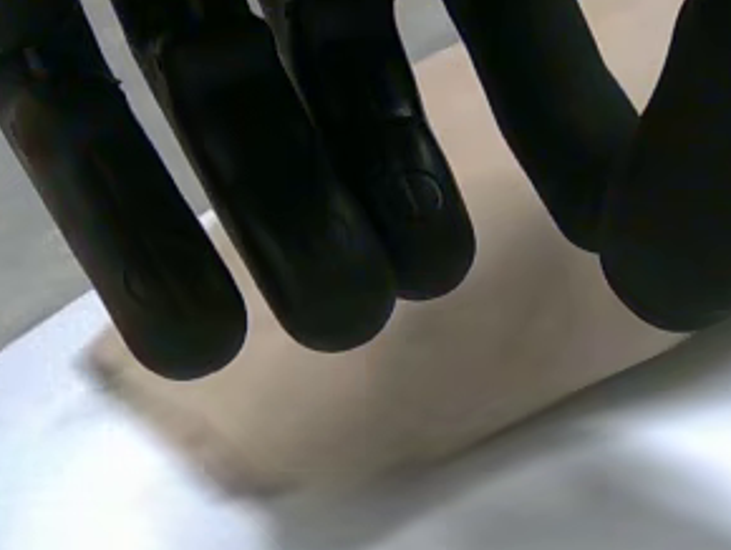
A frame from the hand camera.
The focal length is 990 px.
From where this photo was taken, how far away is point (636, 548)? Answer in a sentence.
The depth of point (636, 548) is 16.9 cm.
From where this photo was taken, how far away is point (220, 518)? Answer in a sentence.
The depth of point (220, 518) is 25.5 cm.
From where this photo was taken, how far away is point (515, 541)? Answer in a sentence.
The depth of point (515, 541) is 18.8 cm.
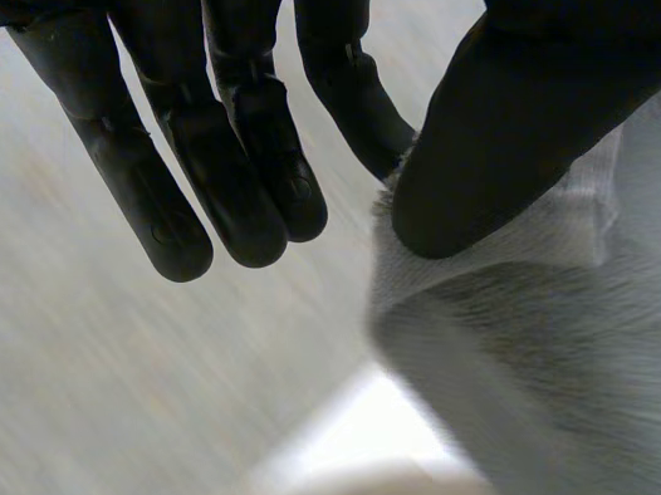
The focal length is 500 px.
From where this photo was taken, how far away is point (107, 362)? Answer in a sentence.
The depth of point (107, 362) is 49.8 cm.
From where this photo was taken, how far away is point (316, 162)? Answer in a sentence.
The depth of point (316, 162) is 57.9 cm.
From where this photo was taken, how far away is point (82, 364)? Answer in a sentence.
The depth of point (82, 364) is 49.2 cm.
